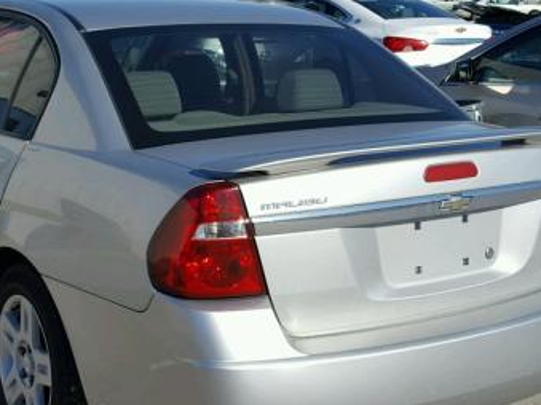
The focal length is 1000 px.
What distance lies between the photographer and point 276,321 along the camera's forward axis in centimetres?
268

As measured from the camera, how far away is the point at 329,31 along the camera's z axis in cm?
409

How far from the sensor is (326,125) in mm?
3324

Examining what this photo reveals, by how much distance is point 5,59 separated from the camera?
3.80 metres

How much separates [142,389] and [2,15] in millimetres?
1884

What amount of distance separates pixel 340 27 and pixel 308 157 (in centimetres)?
160

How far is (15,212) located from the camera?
330 centimetres

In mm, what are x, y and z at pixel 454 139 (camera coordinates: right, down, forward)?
(556, -192, 3046)

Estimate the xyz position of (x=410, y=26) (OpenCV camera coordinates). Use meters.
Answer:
(1.66, -2.09, 11.84)

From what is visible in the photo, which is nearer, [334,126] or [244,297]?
[244,297]

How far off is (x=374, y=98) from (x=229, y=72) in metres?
0.57

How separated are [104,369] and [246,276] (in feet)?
1.85

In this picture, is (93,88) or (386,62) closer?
(93,88)

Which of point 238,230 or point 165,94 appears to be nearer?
point 238,230

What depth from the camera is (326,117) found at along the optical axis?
342cm

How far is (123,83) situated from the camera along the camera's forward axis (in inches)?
128

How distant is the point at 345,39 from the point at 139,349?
1.83 meters

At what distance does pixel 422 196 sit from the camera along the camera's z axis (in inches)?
112

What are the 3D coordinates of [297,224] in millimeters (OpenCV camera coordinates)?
(72, 57, 2684)

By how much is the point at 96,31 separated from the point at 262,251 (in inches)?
49.8

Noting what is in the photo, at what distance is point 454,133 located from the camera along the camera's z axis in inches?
126

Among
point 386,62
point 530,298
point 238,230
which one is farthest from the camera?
point 386,62

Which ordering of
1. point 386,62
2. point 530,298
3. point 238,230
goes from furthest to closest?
point 386,62, point 530,298, point 238,230
